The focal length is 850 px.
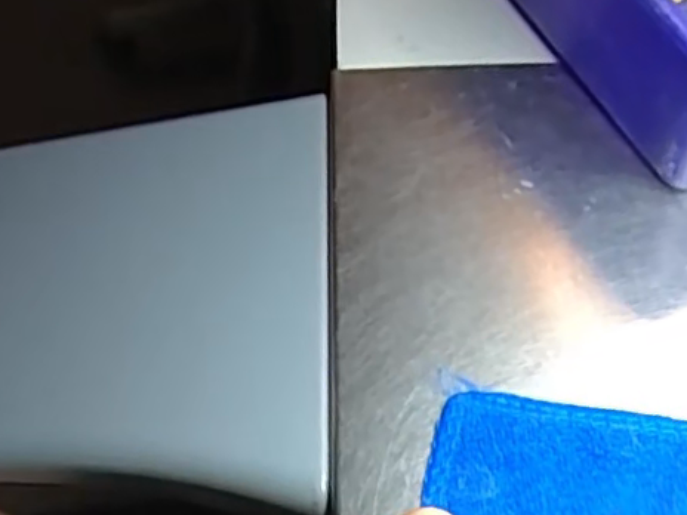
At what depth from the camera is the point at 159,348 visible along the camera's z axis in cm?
37.2

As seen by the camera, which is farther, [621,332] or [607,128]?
[607,128]

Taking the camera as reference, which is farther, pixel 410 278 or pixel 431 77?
pixel 431 77

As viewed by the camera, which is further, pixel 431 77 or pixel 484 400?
pixel 431 77

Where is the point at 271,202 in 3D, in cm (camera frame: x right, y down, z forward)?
(-2.7, -2.1, 35.1)

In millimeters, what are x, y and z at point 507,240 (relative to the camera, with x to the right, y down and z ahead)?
(53, -5, 268)

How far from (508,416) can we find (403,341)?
4.0 cm

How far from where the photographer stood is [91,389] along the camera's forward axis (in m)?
0.374

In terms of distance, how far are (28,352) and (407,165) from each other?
0.181m

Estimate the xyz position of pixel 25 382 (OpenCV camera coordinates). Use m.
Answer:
(-0.128, 0.052, 0.371)

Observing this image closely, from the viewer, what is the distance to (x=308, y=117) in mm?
328

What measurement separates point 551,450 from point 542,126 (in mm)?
120

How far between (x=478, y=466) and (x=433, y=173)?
105mm

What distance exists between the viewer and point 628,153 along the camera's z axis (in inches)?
11.13

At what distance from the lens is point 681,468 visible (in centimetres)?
21.7

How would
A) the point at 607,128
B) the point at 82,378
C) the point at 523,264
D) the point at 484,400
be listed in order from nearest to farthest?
the point at 484,400
the point at 523,264
the point at 607,128
the point at 82,378

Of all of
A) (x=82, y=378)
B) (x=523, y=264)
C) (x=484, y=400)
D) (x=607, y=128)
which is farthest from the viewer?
(x=82, y=378)

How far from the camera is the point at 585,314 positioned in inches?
9.82

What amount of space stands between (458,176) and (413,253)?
0.034 meters

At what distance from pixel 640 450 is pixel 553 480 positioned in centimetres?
2.6

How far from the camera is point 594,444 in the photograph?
0.225 m

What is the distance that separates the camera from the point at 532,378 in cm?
24.1

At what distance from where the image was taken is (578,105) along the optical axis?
297mm
